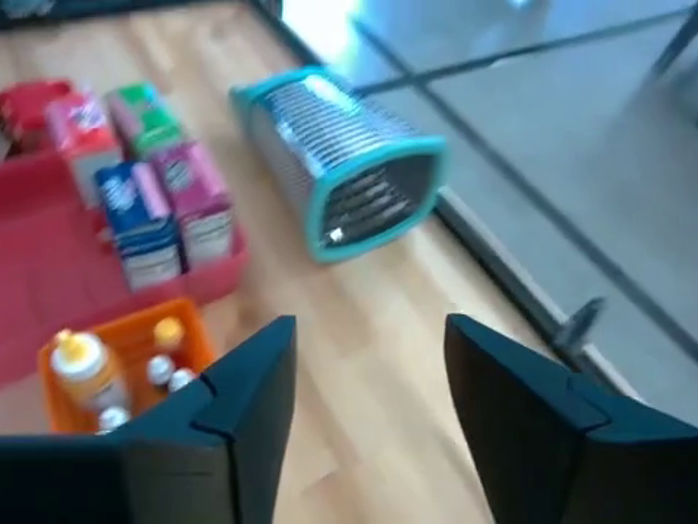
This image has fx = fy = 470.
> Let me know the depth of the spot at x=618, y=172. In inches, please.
80.3
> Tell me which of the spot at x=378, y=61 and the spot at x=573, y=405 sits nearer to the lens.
spot at x=573, y=405
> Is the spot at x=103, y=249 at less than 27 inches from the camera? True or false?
True
